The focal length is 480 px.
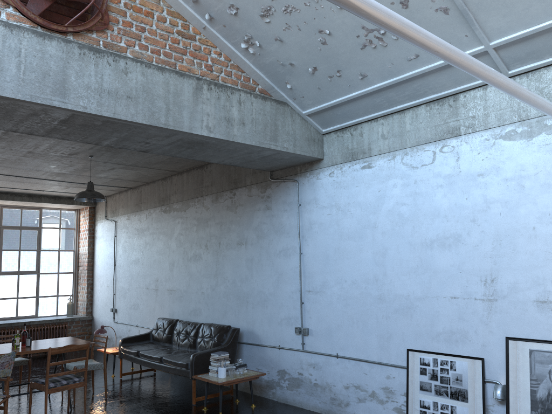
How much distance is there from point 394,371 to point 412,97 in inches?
125

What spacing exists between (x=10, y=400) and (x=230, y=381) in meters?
3.71

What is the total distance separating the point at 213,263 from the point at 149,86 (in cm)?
418

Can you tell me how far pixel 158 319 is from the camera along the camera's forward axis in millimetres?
9245

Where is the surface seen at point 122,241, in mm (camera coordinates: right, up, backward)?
(-3676, -830, -11417)

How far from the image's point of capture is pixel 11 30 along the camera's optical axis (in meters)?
4.13

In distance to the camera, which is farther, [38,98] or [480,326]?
[480,326]

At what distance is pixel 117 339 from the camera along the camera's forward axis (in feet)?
36.8

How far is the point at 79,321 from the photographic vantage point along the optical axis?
12.3 m

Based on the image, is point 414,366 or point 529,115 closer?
point 529,115

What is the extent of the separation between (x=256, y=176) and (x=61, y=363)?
386cm

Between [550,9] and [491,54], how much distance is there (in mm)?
636

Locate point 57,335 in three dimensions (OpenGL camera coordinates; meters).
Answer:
(-5.34, -3.13, -11.67)

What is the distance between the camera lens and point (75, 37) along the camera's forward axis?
4.61m

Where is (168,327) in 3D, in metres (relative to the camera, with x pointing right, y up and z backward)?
(-1.97, -2.21, -8.77)

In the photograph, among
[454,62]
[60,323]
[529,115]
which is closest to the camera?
[454,62]

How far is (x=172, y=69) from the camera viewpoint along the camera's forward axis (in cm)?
517

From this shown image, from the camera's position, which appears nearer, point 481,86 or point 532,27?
point 532,27

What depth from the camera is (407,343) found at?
17.9 ft

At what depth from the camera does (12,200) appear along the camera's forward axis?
11463 mm

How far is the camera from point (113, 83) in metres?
4.70

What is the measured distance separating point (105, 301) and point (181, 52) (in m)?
8.33

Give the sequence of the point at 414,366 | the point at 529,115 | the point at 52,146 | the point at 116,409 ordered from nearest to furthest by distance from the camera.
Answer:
the point at 529,115, the point at 414,366, the point at 116,409, the point at 52,146
